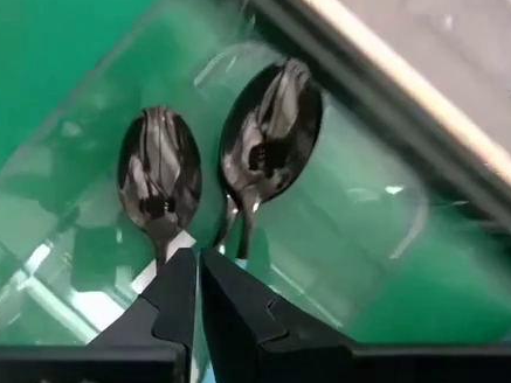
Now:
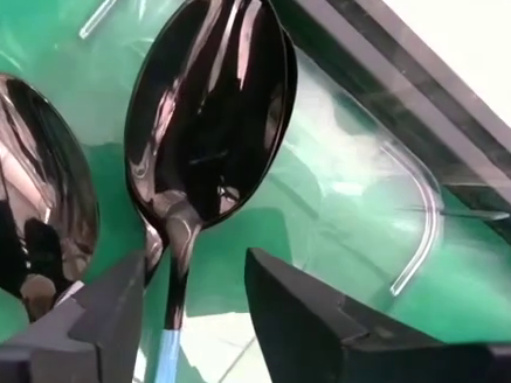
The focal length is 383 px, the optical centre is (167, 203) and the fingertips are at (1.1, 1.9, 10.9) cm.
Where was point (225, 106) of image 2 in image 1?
[282, 131]
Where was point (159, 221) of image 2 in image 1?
[235, 192]
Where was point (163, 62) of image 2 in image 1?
[245, 104]
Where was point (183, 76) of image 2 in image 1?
[258, 114]
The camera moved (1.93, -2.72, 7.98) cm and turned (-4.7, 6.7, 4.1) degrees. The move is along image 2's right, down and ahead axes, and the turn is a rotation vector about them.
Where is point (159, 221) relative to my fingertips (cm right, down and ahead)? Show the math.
Same point in image 1: (235, 192)
Lens distortion: small
With the camera's turn undone = (235, 192) rotated by (4.7, -6.7, -4.1) degrees = (188, 158)
Disparity in y = 158 − 221 = -63 px
Pixels from centre = 158 − 203 = -45 px
Depth = (focal length × move down − pixels from centre × move ahead) / disparity = (383 × (-2.72) − (-45) × 7.98) / (-63) = (-1041.76 − (-359.1)) / (-63) = -682.66 / (-63) = 10.8 cm
Right of the camera = (x − centre x) × depth / focal length = (159 − 167) × 10.8 / 383 = -0.2 cm
Down from the camera = (y − centre y) × depth / focal length = (221 − 203) × 10.8 / 383 = 0.5 cm
From the fingertips = (right, down, depth) − fingertips = (-0.2, 0.5, 10.8) − (1.1, 1.9, 10.9) = (-1.3, -1.4, -0.1) cm
Is that point where the fingertips would close? maybe
